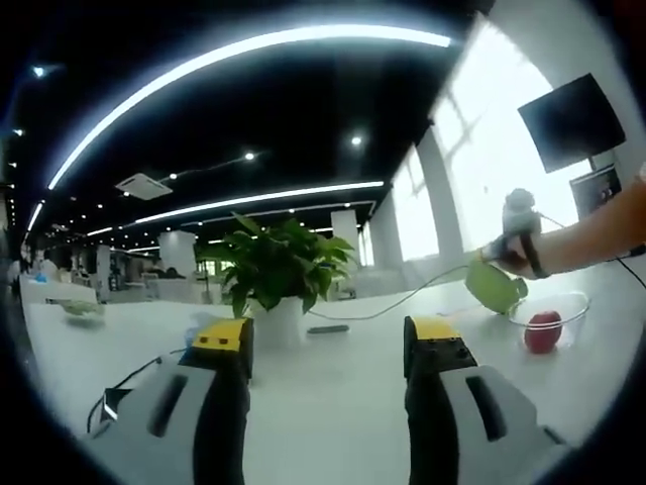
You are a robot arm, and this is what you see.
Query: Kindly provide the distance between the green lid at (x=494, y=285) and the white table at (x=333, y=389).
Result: about 0.39 meters
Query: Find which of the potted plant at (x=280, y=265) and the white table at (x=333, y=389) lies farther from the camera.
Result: the potted plant
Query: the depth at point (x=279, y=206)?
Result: about 5.11 meters
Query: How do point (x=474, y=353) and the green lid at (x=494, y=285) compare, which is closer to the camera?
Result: point (x=474, y=353)
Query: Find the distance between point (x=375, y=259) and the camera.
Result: about 6.11 meters
